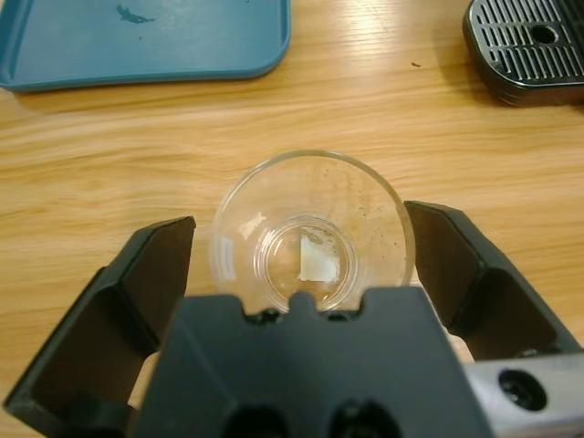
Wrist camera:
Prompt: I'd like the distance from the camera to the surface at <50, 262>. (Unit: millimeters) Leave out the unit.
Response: 180

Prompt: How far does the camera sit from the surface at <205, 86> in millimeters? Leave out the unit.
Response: 202

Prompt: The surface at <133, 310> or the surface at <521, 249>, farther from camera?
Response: surface at <521, 249>

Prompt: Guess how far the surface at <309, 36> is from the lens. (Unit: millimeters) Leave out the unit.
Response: 210

